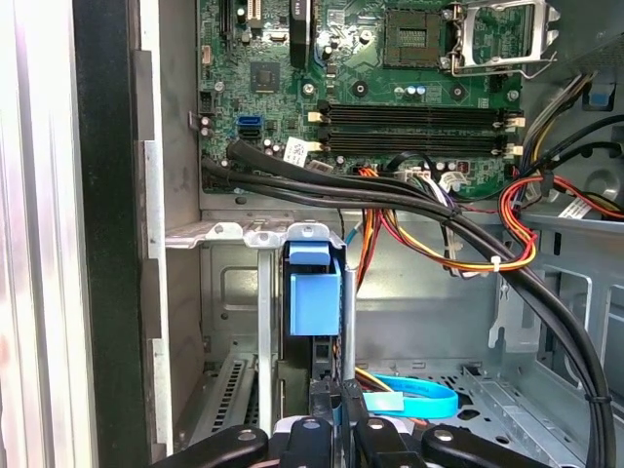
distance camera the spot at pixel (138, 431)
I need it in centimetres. about 14.8 cm
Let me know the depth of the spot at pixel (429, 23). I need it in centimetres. about 28.5 cm
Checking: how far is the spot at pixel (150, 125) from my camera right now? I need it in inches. about 5.6 in
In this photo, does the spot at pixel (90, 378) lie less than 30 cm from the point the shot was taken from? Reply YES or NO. YES
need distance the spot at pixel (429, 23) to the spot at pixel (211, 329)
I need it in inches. about 11.5 in
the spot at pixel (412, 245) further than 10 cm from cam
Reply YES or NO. YES
